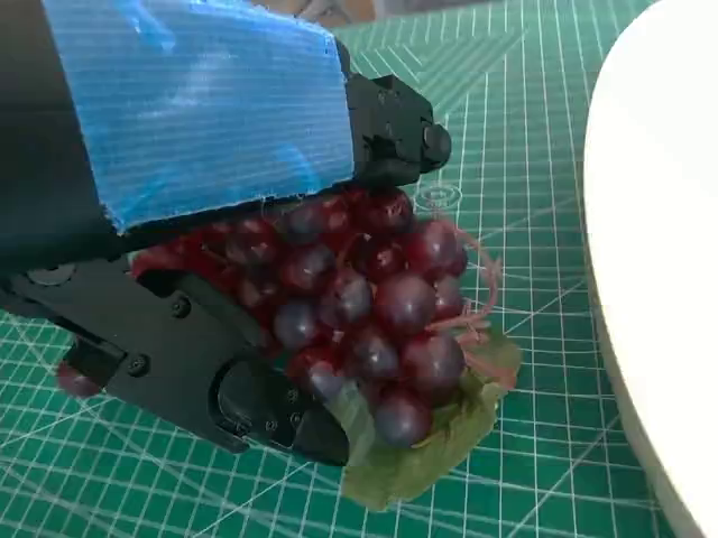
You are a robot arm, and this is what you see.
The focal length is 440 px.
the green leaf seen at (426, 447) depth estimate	12 cm
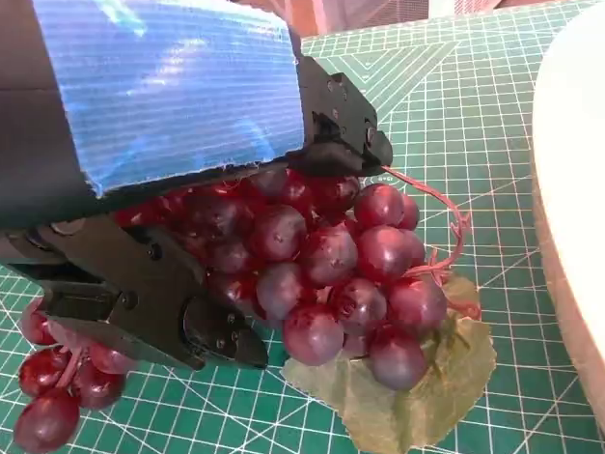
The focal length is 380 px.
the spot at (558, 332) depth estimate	12 cm
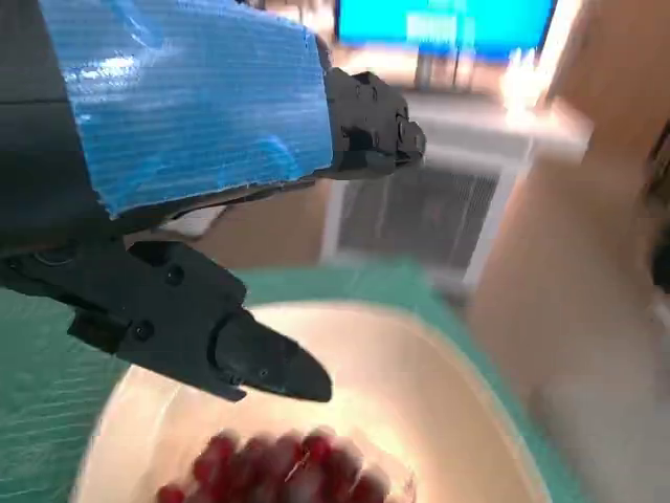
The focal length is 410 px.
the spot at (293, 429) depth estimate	28 cm
